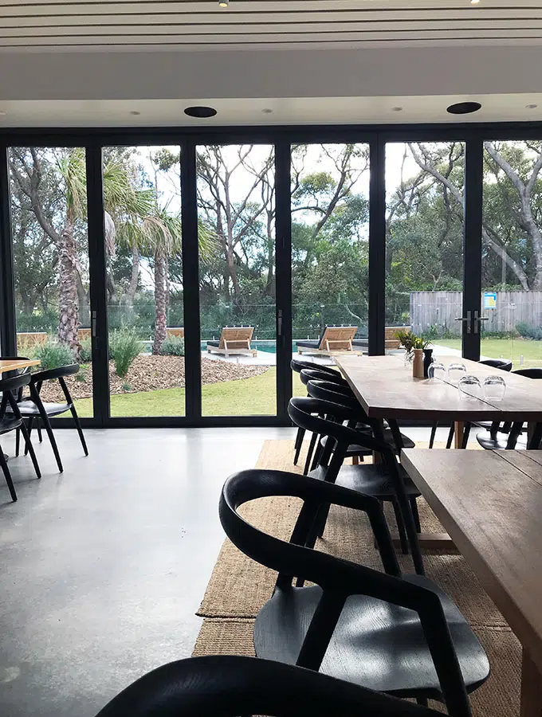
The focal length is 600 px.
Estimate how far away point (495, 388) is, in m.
3.027
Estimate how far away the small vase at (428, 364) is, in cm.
383.4
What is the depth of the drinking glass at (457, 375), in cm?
375.8
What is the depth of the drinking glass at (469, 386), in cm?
315.4
